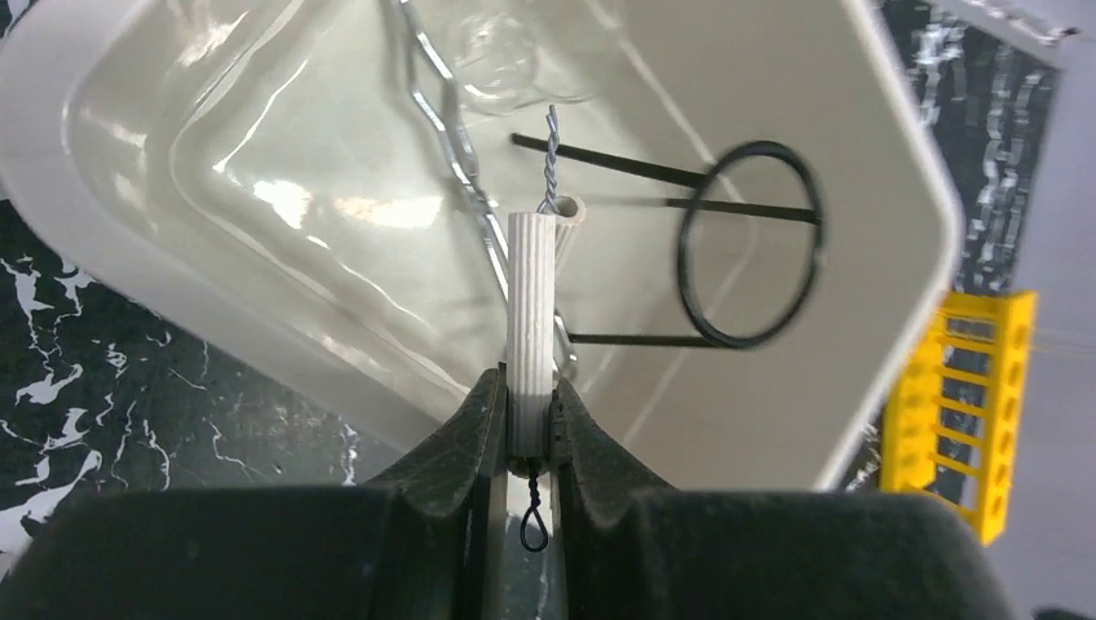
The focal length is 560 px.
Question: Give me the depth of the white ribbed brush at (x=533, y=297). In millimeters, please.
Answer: approximately 123 millimeters

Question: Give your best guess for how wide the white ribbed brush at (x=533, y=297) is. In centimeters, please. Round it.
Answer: approximately 1 centimeter

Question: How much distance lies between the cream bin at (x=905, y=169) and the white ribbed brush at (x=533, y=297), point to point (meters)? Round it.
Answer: approximately 0.20 meters

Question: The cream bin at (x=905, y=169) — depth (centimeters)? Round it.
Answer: approximately 24 centimeters

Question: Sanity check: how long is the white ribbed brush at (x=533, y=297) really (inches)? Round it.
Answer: approximately 2 inches

